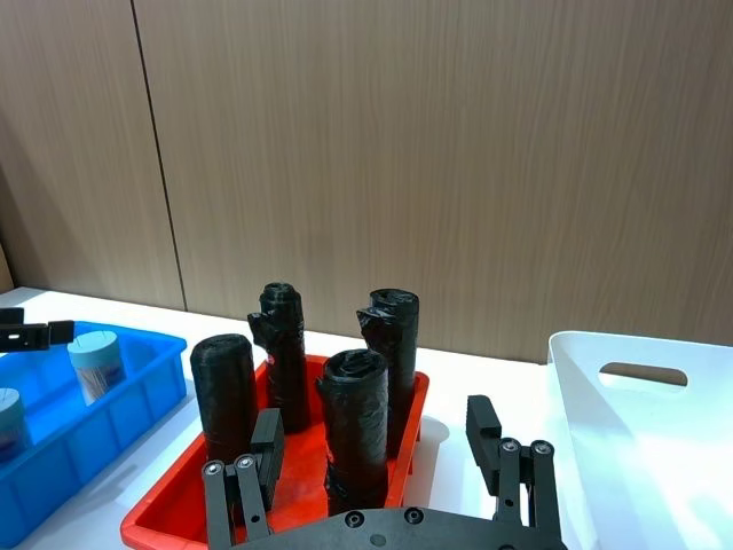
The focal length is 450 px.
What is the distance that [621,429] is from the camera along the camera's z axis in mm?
465

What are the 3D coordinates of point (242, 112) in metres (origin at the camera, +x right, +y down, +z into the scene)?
(-0.165, -0.221, 0.610)

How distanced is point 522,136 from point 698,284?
0.867 feet

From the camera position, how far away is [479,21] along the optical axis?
19.11 inches

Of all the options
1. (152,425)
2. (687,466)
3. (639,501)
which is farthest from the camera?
(152,425)

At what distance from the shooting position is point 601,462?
44.2 cm

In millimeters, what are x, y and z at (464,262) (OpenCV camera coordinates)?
(132, -17, 592)

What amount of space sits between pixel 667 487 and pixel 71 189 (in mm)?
906

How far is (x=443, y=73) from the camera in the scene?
0.516m

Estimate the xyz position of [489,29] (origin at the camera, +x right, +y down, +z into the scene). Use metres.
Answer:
(0.136, -0.267, 0.485)

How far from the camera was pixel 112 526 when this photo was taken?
38.4cm

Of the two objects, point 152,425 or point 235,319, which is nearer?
point 152,425

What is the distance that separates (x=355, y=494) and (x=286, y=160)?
0.439 metres

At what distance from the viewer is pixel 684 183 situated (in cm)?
48.3

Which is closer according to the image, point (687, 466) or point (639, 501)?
point (639, 501)

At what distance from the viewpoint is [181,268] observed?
0.738 m

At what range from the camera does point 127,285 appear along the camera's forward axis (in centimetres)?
78.6

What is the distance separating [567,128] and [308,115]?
31.3 centimetres

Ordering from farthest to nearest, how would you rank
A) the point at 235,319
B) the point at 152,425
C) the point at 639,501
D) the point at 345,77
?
the point at 235,319
the point at 345,77
the point at 152,425
the point at 639,501

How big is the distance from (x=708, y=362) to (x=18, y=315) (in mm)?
635

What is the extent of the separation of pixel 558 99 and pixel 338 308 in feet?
1.298

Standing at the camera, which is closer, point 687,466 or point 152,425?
point 687,466

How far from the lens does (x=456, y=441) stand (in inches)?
18.72
